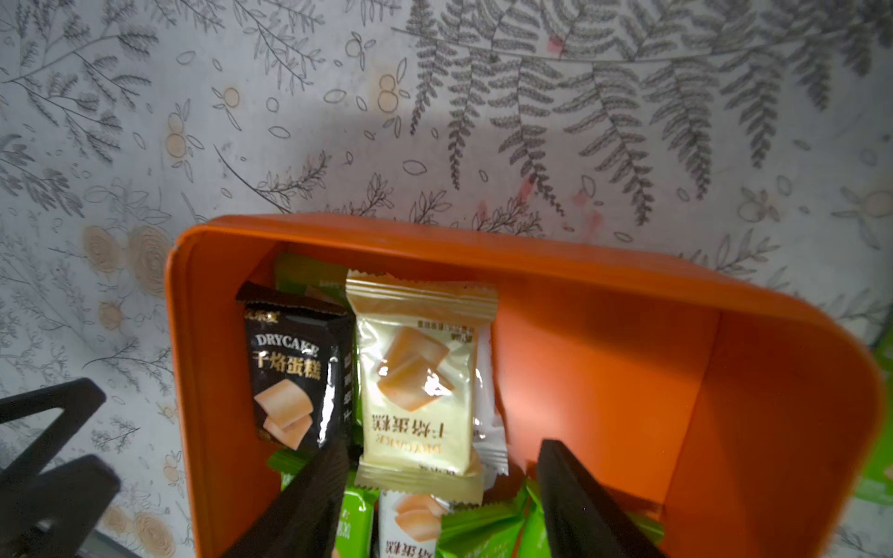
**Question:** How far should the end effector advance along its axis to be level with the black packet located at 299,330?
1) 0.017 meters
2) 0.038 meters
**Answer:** 2

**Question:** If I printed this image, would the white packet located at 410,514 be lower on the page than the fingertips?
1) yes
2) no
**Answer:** 1

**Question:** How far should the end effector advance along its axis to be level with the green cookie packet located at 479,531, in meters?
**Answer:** 0.008 meters

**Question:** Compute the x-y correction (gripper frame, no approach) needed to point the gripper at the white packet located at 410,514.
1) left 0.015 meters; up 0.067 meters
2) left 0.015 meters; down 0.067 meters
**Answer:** 2

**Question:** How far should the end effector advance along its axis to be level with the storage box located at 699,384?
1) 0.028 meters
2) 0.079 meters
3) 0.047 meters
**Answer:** 1

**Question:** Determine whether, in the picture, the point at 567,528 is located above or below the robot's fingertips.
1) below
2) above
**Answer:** 1

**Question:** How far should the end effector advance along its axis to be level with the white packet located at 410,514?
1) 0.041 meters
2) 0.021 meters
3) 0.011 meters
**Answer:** 2

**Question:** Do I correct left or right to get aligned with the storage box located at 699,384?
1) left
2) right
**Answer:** 2

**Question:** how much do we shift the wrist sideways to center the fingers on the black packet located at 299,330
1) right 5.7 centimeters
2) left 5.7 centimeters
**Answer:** 2

